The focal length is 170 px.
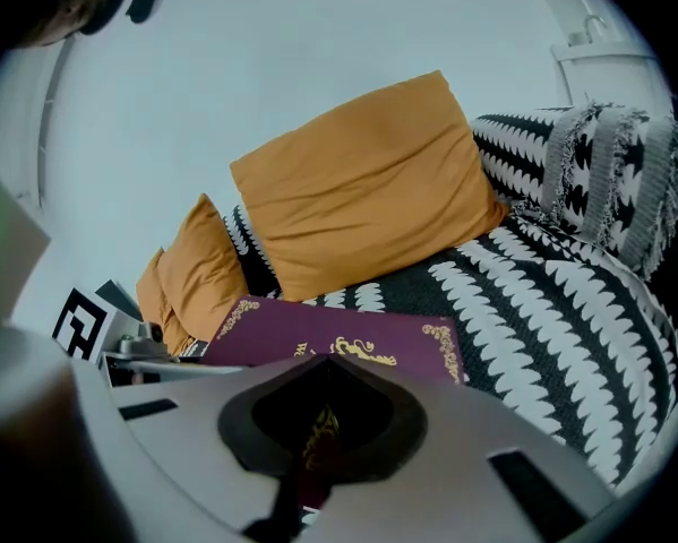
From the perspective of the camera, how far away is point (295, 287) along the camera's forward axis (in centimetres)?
36.1

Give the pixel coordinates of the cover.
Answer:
(344,336)

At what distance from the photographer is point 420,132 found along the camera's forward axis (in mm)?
231

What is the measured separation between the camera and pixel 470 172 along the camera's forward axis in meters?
0.23

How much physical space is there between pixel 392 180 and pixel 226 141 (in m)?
0.52

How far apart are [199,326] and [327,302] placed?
351 millimetres

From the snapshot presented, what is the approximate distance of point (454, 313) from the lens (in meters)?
0.18

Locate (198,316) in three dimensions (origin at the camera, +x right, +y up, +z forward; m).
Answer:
(-0.349, -0.112, 0.341)

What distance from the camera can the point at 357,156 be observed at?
0.26 metres

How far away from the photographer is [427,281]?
0.24m

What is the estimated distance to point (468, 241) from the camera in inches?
10.14

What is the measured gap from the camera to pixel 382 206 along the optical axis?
27.0cm

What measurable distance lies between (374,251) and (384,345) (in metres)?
0.18

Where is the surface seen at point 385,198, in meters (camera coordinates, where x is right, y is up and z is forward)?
(0.078, 0.121, 0.267)

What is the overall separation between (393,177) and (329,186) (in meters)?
0.11

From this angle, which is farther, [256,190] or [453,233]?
[256,190]

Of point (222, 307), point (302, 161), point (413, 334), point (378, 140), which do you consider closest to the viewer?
point (413, 334)

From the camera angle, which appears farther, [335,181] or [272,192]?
[272,192]
